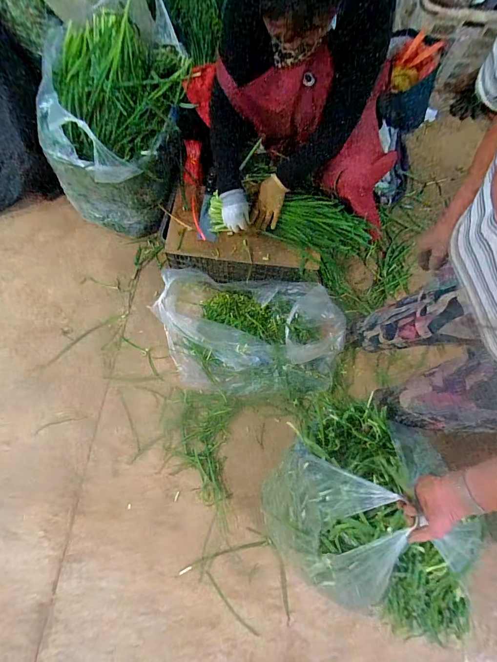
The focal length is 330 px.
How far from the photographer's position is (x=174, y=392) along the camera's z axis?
1232 millimetres

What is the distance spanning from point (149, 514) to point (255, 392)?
0.554m

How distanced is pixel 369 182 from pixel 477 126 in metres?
1.275

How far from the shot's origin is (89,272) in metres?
1.375

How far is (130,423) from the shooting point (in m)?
1.198

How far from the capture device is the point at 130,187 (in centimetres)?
112.5

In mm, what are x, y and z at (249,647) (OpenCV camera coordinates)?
(2, 1013, 1042)

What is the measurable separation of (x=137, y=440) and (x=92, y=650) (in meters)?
0.646

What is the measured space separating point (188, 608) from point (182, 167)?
1.515 m

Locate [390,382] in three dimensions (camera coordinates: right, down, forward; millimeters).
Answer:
(548, 201, 1260)

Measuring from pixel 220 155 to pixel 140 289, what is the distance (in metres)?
0.608

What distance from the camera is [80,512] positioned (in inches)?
44.72

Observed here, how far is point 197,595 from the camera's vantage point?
3.540 ft

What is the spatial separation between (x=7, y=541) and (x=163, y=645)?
2.025 feet

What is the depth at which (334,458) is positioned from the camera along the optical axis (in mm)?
732

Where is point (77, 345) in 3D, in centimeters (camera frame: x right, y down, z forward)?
(-66.5, 5.6, 126.6)

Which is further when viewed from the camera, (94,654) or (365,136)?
(365,136)

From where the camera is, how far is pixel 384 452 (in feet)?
2.377

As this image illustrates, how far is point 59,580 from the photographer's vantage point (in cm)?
108.0

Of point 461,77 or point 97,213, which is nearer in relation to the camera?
point 97,213
